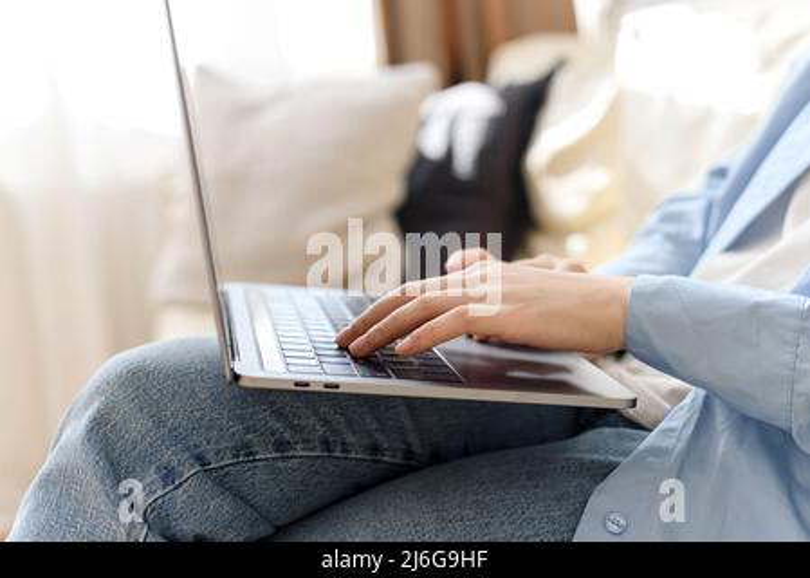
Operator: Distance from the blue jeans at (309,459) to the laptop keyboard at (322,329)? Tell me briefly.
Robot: 10.2 centimetres
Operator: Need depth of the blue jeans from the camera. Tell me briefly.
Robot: The depth is 95.7 centimetres.
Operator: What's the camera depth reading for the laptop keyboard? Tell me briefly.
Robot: That's 102.6 centimetres.
